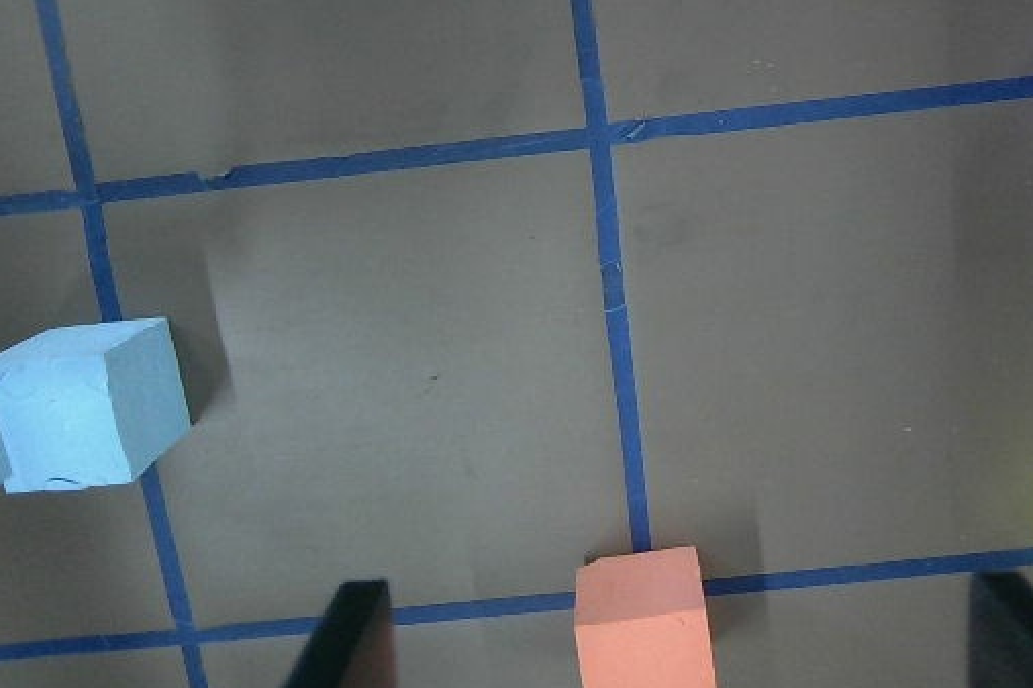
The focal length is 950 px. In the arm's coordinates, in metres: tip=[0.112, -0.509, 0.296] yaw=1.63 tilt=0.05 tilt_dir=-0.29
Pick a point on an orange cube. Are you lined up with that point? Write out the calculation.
Orange cube: at (637, 617)
Spot straight below the gripper: (640, 278)
Error right in the picture: about -0.004 m
Error up in the picture: about -0.147 m
Picture right, in the arm's axes = (cos(yaw), sin(yaw)) = (cos(1.63), sin(1.63)) = (-0.059, 0.998)
Picture up, in the arm's axes = (-sin(yaw), cos(yaw)) = (-0.998, -0.059)
Move = error right * picture right + error up * picture up = -0.004 * (-0.059, 0.998) + (-0.147) * (-0.998, -0.059) = (0.147, 0.005) m
Target = tip + move = (0.112, -0.509) + (0.147, 0.005) = (0.259, -0.504) m
Distance to move = sqrt(0.147^2 + 0.005^2) = 0.147 m
Lined up (within 0.02 m)? 0.147 >= 0.02, so no
